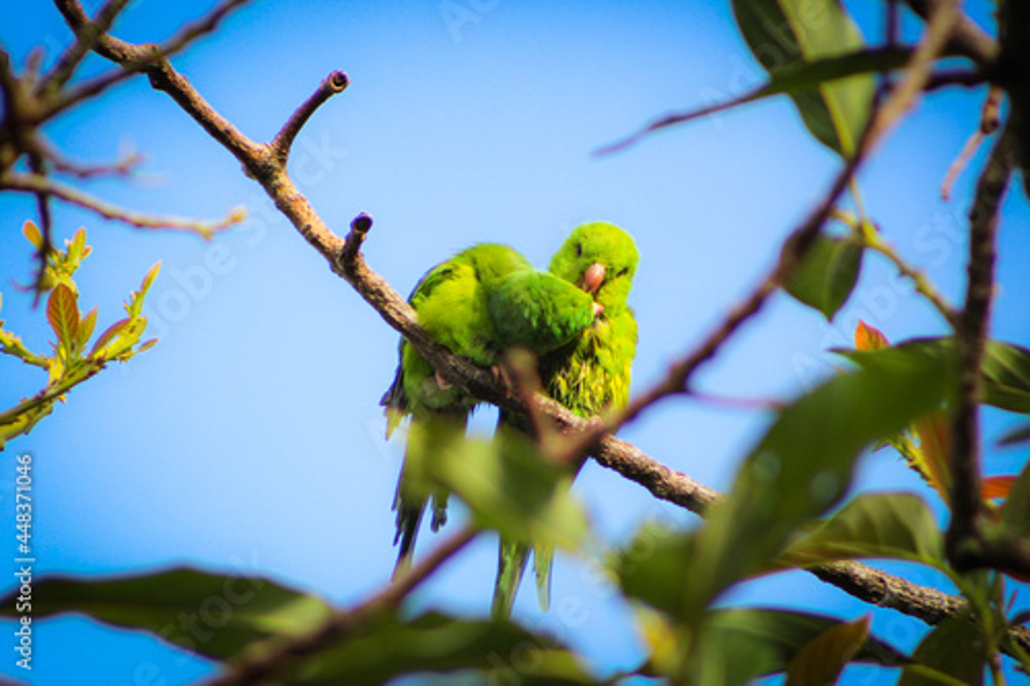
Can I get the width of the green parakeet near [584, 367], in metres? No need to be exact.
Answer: 0.05
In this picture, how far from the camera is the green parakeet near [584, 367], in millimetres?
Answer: 634
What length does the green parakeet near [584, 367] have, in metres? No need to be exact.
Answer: 0.22
